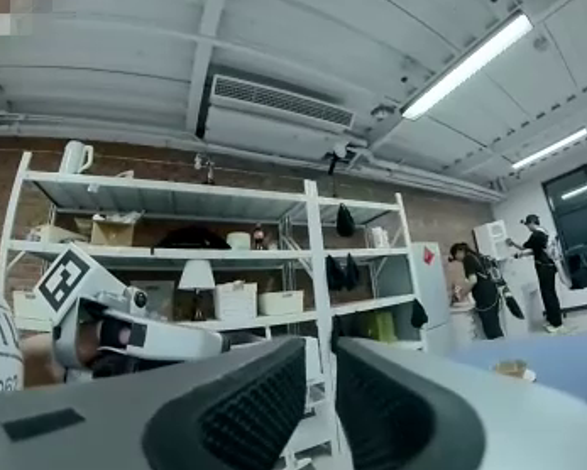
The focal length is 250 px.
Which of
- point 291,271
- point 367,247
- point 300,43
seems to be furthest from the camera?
point 367,247

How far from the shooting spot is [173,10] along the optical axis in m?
1.208

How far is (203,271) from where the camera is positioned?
1.481 m

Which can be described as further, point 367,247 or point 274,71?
point 367,247

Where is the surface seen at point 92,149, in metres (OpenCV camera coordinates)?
(-1.308, -0.513, 1.375)

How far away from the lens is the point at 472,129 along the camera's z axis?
260.5cm

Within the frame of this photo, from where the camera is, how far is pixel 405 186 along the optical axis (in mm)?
3338

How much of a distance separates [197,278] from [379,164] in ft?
7.188

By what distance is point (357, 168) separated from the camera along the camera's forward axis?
8.858 feet

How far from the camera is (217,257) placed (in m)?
1.522

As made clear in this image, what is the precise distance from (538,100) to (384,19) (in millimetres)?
2338

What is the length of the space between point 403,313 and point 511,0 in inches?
108.74

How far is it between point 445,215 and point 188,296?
144.81 inches

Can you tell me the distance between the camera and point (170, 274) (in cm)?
183.2

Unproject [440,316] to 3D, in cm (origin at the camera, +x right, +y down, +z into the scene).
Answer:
(138.7, 81.6, 217.5)

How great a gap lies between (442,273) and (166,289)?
2.402 meters

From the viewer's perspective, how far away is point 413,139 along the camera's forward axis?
2.839 metres

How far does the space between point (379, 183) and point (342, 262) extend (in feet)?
5.296

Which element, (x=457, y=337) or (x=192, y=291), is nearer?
(x=192, y=291)

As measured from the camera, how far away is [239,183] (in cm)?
235.7

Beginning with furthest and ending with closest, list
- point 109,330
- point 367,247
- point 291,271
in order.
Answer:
1. point 367,247
2. point 291,271
3. point 109,330

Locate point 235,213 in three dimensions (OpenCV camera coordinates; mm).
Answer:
(-476, -169, 2085)
